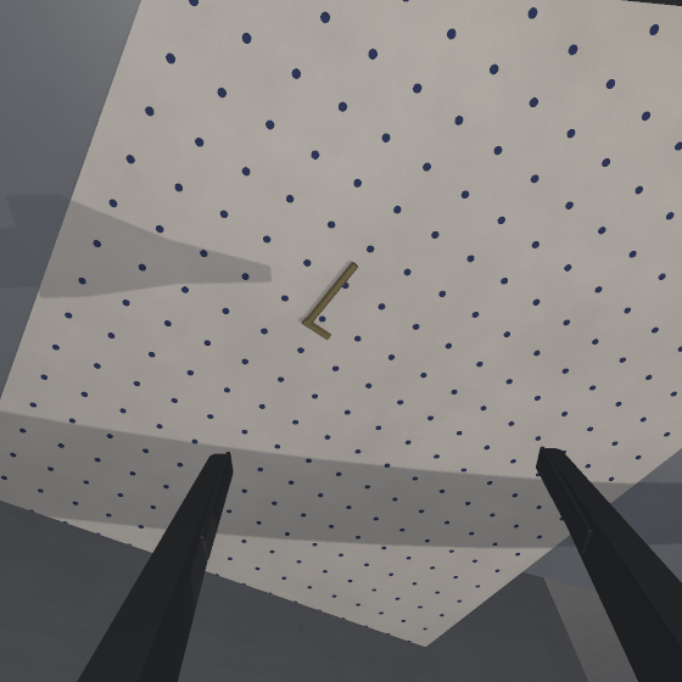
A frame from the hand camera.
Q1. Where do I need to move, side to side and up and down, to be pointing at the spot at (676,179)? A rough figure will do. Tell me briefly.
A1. 5 inches right and 2 inches up, roughly.

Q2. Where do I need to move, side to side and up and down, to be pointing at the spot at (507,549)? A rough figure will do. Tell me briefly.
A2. 4 inches right and 8 inches down, roughly.

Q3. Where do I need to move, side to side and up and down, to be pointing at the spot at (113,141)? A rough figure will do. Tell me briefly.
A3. 4 inches left and 3 inches up, roughly.

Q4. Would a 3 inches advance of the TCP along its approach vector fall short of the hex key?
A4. yes

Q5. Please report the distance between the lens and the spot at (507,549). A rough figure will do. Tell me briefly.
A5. The depth is 13 inches.

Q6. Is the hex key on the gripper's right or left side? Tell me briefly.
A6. Should be left.

